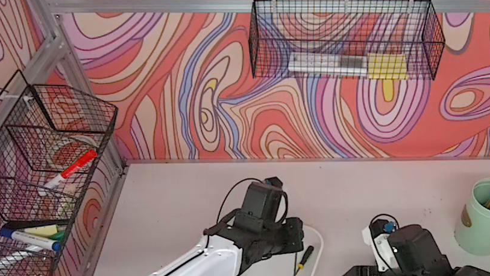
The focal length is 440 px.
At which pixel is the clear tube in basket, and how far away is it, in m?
(350, 65), 0.835 m
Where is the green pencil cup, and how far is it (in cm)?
(481, 229), 98.9 cm
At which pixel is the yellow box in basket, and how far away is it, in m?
(378, 61), 0.927 m
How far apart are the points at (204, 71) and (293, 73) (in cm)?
21.5
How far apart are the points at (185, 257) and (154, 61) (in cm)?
64.1
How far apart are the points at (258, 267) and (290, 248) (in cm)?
20.9
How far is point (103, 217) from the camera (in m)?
1.170
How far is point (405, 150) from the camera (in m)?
1.253
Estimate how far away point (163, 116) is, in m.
1.156
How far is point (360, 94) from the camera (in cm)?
111.6
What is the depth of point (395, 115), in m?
1.165
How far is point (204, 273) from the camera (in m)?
0.573
